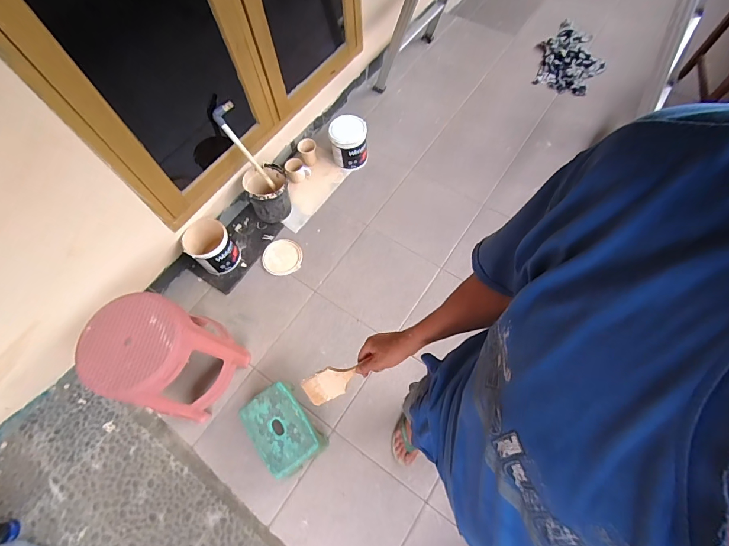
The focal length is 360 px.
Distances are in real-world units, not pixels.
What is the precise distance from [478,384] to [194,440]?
1.361 m

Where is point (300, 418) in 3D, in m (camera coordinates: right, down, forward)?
(-0.219, 0.496, 1.247)

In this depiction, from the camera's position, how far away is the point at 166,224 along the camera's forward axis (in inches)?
56.27

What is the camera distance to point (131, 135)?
45.32 inches

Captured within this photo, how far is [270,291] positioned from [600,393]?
1487 millimetres

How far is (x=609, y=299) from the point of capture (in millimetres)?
197

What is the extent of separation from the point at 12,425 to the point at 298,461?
102.7 cm

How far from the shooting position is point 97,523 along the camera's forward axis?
3.851 feet

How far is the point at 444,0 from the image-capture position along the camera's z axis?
1914 millimetres

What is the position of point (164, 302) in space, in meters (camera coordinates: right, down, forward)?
(-0.600, 0.088, 1.096)

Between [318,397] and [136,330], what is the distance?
0.630 m

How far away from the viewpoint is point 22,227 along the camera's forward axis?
3.621ft

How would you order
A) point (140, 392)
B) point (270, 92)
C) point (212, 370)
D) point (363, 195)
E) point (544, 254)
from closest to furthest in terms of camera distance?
point (544, 254) < point (140, 392) < point (212, 370) < point (270, 92) < point (363, 195)

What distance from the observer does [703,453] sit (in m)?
0.157

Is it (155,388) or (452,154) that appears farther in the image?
(452,154)

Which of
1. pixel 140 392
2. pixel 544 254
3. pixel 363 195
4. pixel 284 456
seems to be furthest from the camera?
pixel 363 195

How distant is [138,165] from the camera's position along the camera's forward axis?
1.211 metres

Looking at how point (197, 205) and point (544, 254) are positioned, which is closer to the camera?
point (544, 254)

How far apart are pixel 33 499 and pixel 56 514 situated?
100 mm

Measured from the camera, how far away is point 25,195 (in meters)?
1.069

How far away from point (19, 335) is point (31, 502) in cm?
54.7

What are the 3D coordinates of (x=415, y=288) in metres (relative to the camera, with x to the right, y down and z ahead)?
(0.220, 0.065, 1.568)

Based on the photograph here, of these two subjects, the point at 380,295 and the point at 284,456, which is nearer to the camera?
the point at 284,456
